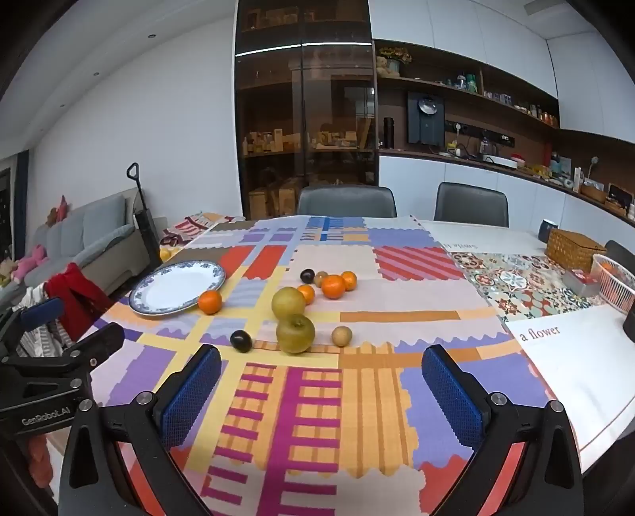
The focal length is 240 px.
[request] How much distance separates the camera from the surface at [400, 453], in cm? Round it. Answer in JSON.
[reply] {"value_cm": 17}
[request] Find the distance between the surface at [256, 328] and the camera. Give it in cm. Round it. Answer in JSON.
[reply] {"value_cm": 34}
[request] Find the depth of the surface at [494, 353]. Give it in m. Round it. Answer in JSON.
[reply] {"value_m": 0.26}
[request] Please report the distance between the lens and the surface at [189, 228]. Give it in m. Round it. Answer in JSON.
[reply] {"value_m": 1.51}
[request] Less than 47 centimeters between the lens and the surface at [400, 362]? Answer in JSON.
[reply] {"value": true}
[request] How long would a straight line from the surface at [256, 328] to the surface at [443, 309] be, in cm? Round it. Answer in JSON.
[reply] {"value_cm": 29}
